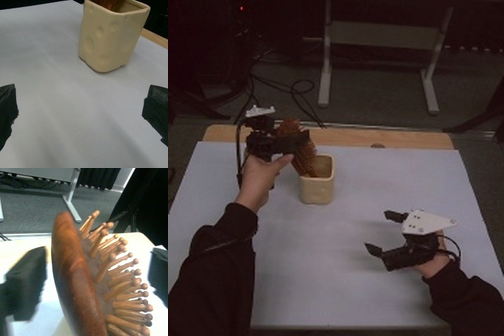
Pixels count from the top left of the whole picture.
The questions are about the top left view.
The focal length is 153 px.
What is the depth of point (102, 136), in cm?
19.4
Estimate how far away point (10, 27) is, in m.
0.40
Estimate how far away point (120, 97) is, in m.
0.24
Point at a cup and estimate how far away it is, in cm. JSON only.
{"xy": [110, 34], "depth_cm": 22.3}
